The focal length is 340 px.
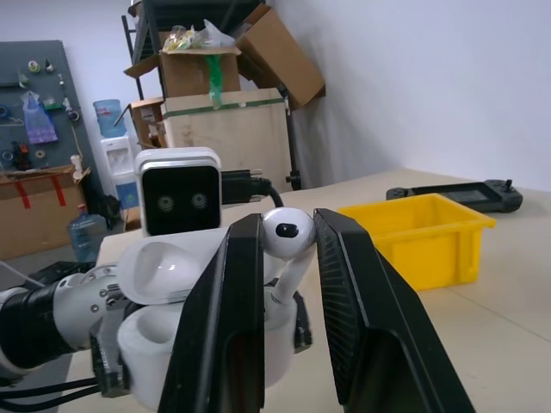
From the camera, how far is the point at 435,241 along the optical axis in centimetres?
36.9

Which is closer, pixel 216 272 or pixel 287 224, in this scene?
pixel 216 272

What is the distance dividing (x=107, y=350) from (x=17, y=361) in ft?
0.606

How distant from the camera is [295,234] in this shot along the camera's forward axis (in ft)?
0.312

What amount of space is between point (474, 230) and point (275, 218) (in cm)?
35.0

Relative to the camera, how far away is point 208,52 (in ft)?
3.397

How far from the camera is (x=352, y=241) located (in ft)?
0.243

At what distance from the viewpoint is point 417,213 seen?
1.559 feet

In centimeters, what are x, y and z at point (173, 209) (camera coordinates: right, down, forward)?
(-5.1, 0.2, 17.9)

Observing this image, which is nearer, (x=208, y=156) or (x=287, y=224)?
(x=287, y=224)

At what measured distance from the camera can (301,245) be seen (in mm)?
95

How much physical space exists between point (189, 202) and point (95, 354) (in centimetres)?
8.6

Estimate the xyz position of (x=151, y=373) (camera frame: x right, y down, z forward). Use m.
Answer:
(-0.035, 0.050, 0.100)

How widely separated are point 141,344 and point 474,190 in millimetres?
664

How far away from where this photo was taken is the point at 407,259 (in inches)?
14.60

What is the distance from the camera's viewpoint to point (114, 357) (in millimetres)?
108

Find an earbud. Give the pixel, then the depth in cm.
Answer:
[286,237], 9.4 cm
